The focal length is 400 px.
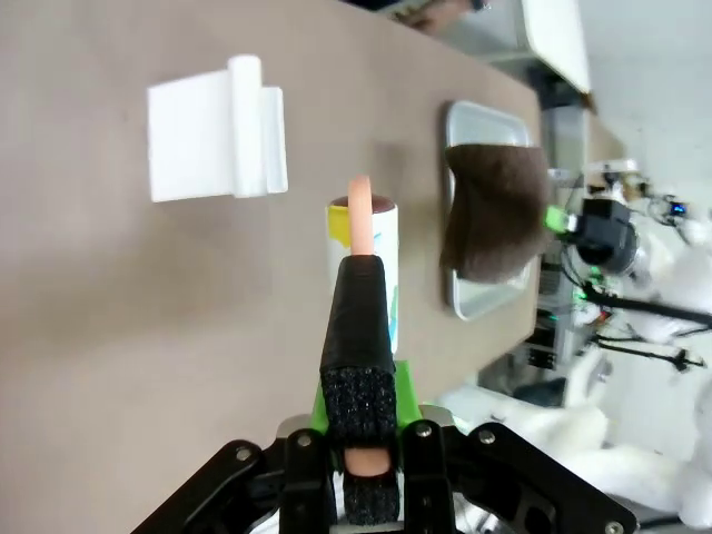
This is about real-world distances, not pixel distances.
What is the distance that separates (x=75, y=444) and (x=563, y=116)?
424.9 cm

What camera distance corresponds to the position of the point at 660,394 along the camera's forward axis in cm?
283.5

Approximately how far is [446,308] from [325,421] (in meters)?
0.57

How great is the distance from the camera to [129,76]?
0.27m

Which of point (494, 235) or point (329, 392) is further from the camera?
point (494, 235)

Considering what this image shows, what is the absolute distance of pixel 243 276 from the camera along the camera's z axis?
39.3 cm

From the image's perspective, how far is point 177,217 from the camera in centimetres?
33.4

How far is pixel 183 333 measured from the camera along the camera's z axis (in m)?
0.35

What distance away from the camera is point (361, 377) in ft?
0.34

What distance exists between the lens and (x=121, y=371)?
1.025ft

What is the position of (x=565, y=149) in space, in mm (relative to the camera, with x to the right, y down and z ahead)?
(1978, -1353, 3451)

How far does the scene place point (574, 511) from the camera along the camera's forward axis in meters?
0.07

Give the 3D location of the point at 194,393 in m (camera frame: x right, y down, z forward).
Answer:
(-0.170, 0.106, 0.368)

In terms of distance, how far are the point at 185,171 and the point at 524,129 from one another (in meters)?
0.72

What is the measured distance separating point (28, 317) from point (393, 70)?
0.52m

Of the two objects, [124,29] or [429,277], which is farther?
[429,277]

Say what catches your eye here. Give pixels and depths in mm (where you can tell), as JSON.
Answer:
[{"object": "white stand", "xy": [217, 138], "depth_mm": 290}, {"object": "lint roller", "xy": [385, 236]}, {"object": "table", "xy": [135, 335], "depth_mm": 319}]

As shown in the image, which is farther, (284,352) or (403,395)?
(284,352)
